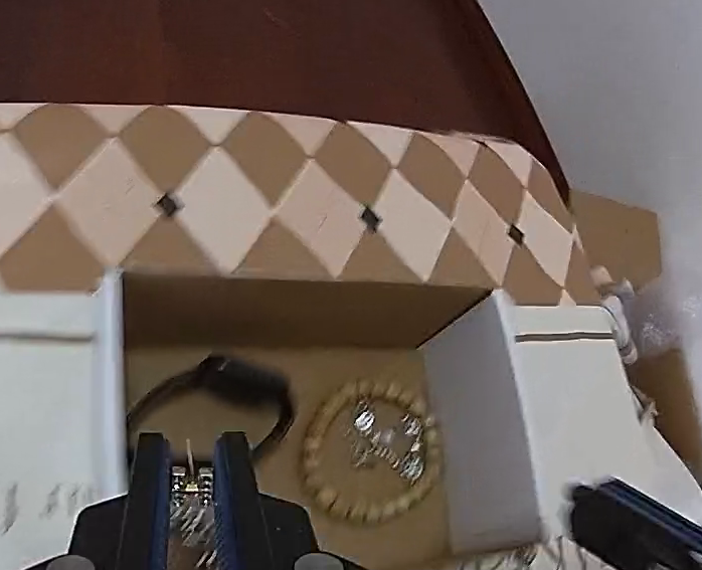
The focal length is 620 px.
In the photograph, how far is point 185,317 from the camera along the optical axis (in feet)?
0.820

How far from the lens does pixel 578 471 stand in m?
0.359

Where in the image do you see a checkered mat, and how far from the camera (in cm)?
(142, 200), 30.6 cm

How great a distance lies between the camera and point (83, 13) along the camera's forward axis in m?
0.931

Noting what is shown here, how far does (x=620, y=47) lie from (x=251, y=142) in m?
0.919

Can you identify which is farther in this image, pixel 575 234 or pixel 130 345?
pixel 575 234

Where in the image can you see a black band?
(232, 385)

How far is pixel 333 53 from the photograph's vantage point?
45.22 inches

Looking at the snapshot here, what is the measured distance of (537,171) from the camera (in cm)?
47.3

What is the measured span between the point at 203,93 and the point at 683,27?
82.3 cm

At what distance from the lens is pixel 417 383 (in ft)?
1.080

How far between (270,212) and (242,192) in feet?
0.062

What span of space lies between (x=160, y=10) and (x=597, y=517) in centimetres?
109.3

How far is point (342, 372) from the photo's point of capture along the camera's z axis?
0.312 m

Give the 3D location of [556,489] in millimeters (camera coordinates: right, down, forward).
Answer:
(129, 119, 345)

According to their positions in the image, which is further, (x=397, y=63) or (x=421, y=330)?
(x=397, y=63)

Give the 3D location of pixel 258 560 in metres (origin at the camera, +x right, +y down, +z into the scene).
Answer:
(-0.011, 0.038, 0.079)

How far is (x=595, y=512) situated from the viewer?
0.177 metres

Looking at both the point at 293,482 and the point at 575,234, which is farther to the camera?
the point at 575,234

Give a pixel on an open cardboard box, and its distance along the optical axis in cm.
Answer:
[284,301], 25.6 cm
